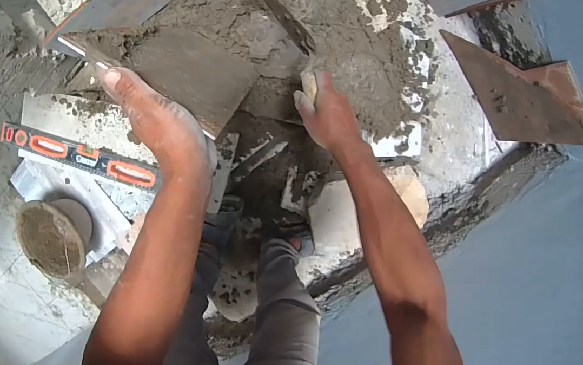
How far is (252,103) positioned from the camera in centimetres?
66.7

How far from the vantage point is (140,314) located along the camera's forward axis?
25.7 cm

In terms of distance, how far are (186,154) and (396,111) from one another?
583 millimetres

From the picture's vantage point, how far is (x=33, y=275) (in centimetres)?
240.7

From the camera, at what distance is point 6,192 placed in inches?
90.06

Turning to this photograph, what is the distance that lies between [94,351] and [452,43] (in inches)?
42.79

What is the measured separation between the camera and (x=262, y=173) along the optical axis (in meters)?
0.978

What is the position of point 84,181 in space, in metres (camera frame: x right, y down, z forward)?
(-0.649, -0.007, 0.905)

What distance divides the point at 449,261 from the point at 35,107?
1213mm

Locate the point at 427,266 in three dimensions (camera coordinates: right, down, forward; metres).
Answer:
(0.156, 0.091, 0.345)

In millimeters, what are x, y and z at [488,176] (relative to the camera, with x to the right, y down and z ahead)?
(675, -24, 982)

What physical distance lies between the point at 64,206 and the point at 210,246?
0.477 meters

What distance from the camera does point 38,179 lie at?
89.7 centimetres

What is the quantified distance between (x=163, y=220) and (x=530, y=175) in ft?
3.343

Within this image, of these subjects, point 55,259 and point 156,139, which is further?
point 55,259

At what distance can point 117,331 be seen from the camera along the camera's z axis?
0.824ft

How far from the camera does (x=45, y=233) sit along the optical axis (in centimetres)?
87.4

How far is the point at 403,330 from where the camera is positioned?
31.7 cm

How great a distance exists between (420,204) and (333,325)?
0.414 m
